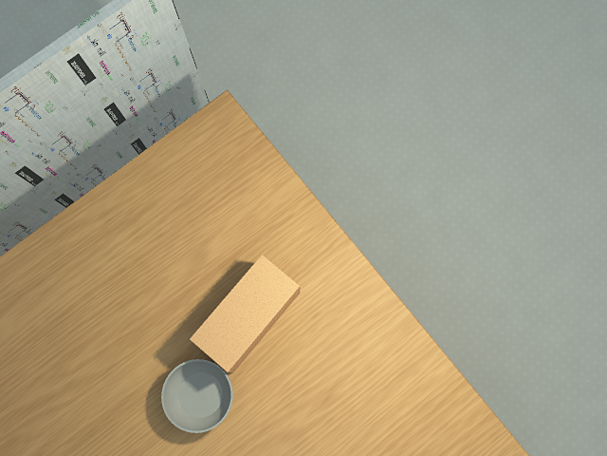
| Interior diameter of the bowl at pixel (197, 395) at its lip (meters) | 0.11 |
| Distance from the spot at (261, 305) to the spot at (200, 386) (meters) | 0.19 |
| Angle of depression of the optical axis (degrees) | 78 |
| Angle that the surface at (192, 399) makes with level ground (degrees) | 0 |
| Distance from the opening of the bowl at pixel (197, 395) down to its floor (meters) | 0.04 |
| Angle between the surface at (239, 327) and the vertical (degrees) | 90 |
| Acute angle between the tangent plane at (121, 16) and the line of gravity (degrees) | 0 |
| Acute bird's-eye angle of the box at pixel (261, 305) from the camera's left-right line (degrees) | 50 |
